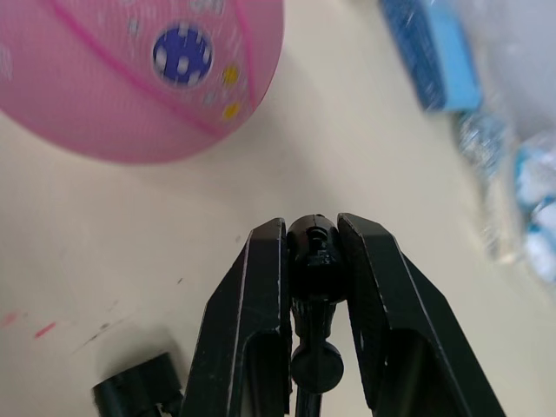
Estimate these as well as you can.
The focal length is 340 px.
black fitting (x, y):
(314, 247)
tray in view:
no
